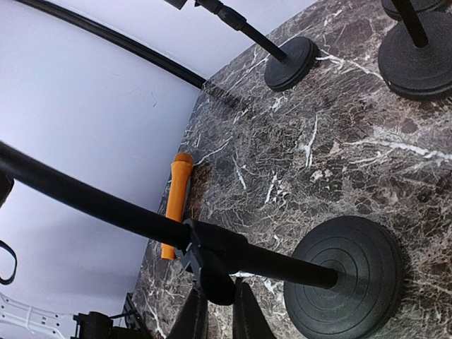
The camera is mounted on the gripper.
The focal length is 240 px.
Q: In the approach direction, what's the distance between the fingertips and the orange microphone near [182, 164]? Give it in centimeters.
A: Close to 40.7 cm.
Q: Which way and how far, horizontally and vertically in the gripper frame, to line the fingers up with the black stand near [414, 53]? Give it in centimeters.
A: It's 18.5 cm to the right and 11.9 cm up in the gripper's frame.
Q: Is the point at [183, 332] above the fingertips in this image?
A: No.
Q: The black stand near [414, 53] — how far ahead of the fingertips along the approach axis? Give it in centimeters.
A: It's 13.0 cm.
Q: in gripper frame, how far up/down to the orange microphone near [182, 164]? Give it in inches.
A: Move 4.8 in down.
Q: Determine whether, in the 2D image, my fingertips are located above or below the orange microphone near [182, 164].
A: The fingertips appear below the orange microphone near [182, 164] in the 2D image.
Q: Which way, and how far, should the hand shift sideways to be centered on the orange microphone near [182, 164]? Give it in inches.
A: That's 3.2 in to the left.
